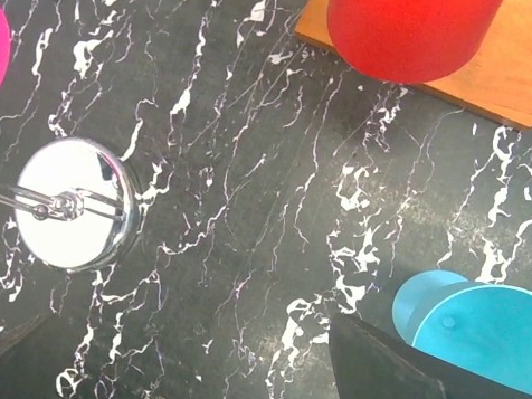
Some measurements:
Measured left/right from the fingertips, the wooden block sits 0.26 m right.
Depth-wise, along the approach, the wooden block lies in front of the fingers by 0.27 m.
